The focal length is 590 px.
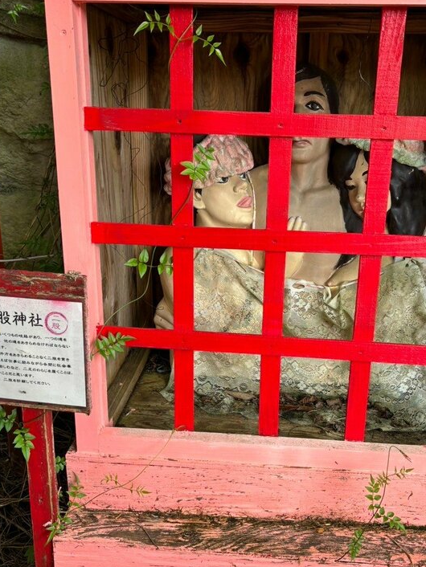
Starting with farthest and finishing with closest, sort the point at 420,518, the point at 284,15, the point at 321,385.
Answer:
the point at 321,385, the point at 420,518, the point at 284,15

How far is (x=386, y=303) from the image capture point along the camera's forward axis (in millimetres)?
2004

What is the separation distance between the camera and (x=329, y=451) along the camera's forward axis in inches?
64.9

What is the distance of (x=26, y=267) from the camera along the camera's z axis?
2612 millimetres

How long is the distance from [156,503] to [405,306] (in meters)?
1.03

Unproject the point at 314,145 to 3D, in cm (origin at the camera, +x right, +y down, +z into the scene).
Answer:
(37, -50, 213)

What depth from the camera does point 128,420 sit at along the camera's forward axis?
1989 mm

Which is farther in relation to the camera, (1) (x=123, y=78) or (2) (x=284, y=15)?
(1) (x=123, y=78)

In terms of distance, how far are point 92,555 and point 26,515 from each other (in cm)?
74

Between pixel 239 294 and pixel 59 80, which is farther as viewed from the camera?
pixel 239 294

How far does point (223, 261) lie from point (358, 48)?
1.00 meters

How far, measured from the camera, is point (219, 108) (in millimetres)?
2419

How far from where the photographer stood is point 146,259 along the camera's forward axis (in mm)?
1555

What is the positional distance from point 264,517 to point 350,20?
1.68m

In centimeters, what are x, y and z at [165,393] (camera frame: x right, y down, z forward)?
(-17, 41, 217)

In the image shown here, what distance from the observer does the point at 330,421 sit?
1997 millimetres

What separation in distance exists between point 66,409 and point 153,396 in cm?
68

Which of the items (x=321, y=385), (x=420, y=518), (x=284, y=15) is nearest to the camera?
(x=284, y=15)

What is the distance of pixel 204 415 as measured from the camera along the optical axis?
81.3 inches

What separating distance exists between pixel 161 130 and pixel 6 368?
723mm

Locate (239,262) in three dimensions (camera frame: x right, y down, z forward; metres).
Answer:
(0.09, -0.07, 2.08)

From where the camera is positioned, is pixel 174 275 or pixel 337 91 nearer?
pixel 174 275

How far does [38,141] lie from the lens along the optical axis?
102 inches
